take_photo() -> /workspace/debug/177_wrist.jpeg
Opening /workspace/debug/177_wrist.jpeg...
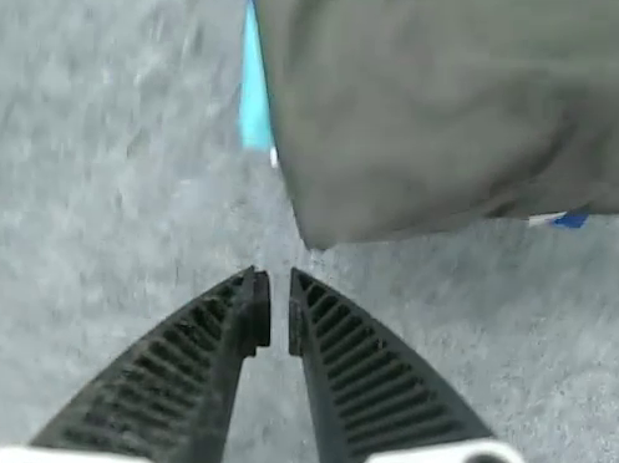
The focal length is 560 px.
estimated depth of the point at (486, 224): 13 inches.
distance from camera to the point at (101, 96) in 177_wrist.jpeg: 12 inches.
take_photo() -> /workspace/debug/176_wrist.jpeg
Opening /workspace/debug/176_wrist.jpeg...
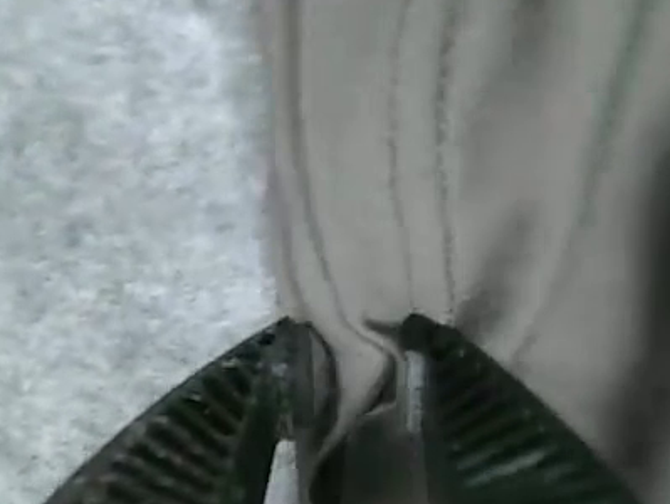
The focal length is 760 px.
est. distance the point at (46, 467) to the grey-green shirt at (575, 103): 5 inches.
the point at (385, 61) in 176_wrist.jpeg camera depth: 4 inches.
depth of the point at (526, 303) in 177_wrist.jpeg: 13 inches.
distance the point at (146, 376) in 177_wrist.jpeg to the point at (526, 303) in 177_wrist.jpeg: 11 inches.
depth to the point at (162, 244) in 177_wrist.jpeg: 12 inches.
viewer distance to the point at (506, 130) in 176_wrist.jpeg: 4 inches.
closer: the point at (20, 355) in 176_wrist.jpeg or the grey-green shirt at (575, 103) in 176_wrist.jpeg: The grey-green shirt at (575, 103) in 176_wrist.jpeg.
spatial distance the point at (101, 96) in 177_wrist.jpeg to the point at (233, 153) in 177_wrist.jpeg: 3 inches.
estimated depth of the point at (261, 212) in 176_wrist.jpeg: 5 inches.
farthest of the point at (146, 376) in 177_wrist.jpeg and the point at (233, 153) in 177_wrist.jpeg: The point at (233, 153) in 177_wrist.jpeg.
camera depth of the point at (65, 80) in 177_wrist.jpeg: 12 inches.
